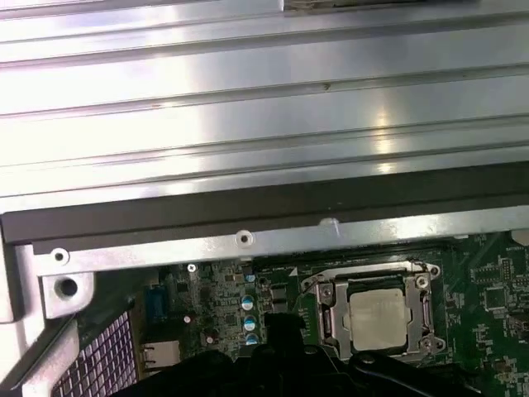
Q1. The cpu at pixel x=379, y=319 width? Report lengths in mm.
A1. 45

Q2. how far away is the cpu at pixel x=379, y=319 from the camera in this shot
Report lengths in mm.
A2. 235

